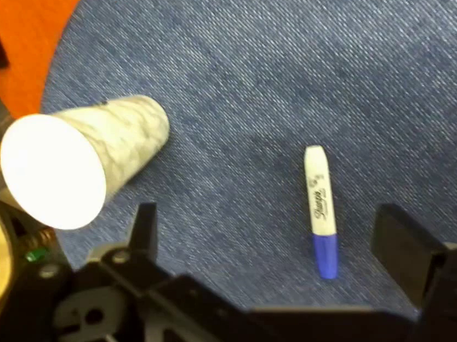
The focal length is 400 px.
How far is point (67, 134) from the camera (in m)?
0.282
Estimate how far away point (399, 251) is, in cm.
13.9
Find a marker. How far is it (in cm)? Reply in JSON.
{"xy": [315, 157], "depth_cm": 36.3}
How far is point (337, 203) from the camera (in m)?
0.381
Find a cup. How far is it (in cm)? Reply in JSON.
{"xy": [76, 150], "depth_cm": 28.3}
